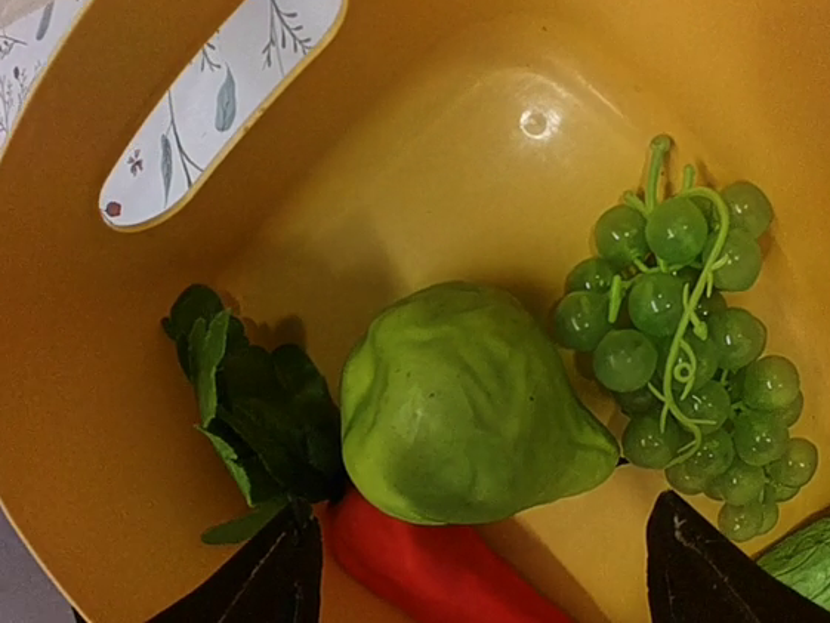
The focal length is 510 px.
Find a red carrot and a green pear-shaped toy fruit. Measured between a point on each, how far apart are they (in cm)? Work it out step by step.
Red carrot: pixel (441, 574), depth ≈ 15.0 cm
Green pear-shaped toy fruit: pixel (468, 429), depth ≈ 10.9 cm
Offset across the image ≈ 7.0 cm
Depth offset = 15.0 - 10.9 = 4.1 cm
Straight-line distance = √(offset across the image² + depth offset²) = √(7.0² + 4.1²) = 8.1 cm
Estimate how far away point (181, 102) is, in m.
0.181
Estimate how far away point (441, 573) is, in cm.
15.0
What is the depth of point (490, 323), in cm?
12.0
